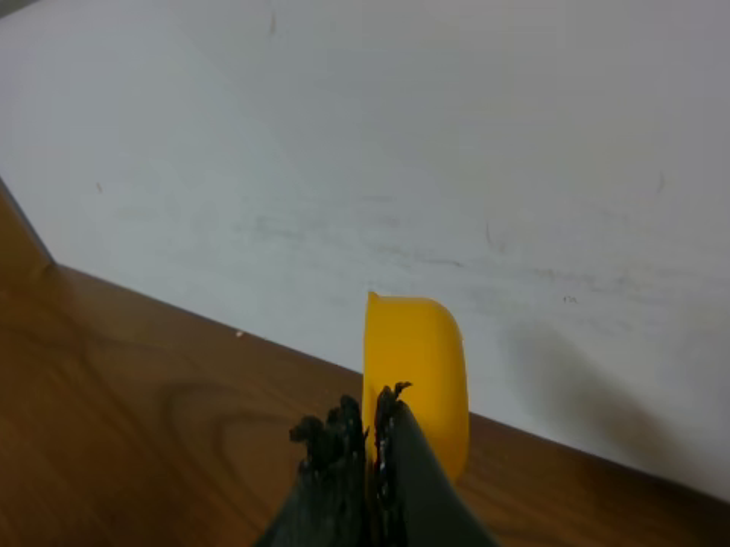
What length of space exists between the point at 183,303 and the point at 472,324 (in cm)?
40.8

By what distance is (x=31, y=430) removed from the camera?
49.0 centimetres

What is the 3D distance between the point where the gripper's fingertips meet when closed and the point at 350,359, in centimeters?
35.0

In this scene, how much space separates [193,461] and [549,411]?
283mm

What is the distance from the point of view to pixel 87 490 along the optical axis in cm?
40.8

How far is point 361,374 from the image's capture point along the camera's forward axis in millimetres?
444

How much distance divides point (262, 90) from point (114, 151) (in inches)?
10.04

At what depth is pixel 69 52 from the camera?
17.98 inches

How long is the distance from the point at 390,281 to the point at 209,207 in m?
0.20

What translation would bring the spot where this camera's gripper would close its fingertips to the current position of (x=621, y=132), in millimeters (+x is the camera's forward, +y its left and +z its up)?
(119, -113, 95)

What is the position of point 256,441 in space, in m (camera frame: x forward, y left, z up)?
(0.408, 0.090, -0.139)

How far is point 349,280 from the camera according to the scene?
0.38 m

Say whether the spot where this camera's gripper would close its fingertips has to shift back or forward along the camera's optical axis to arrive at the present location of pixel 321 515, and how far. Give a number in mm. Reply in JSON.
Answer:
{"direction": "back", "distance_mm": 35}

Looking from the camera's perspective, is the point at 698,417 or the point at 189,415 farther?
the point at 189,415

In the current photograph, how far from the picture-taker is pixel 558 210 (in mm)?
250

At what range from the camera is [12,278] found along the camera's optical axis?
819mm

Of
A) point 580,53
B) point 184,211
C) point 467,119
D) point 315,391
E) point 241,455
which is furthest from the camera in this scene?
point 184,211

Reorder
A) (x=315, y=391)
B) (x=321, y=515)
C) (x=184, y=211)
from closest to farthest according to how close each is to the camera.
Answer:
(x=321, y=515), (x=315, y=391), (x=184, y=211)

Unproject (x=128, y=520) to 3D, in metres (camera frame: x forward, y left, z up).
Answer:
(0.373, 0.181, -0.189)

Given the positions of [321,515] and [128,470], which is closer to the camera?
[321,515]

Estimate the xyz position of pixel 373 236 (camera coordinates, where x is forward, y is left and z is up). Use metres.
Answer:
(0.338, -0.006, 0.026)

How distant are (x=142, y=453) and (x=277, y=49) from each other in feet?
1.15

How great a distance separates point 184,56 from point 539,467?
38.4 cm

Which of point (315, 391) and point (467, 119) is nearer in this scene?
point (467, 119)

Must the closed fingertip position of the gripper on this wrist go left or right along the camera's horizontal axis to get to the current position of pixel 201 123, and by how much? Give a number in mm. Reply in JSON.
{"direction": "left", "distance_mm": 128}

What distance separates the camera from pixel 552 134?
0.758 feet

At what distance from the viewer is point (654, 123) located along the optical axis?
8.04 inches
